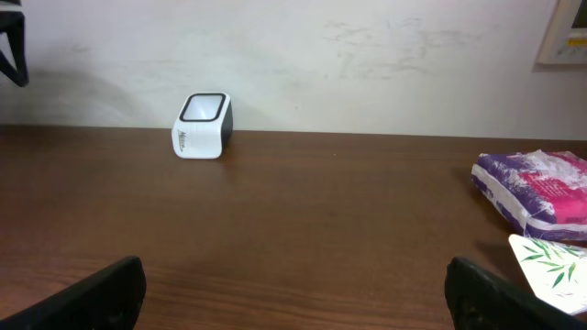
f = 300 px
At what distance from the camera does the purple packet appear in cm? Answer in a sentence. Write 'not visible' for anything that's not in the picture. The purple packet has a depth from the camera of 31.9 centimetres.
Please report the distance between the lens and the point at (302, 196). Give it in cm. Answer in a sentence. The z-distance from the camera to the point at (302, 196) is 43.0 centimetres.
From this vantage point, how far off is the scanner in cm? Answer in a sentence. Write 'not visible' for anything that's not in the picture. The estimated depth of the scanner from the camera is 51.4 centimetres.
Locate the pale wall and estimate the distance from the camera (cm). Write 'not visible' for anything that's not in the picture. (368, 55), 54.2 centimetres
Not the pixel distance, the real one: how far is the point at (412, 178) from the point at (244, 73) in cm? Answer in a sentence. The distance separating the point at (412, 178) and the point at (244, 73) is roughly 37.1 centimetres.
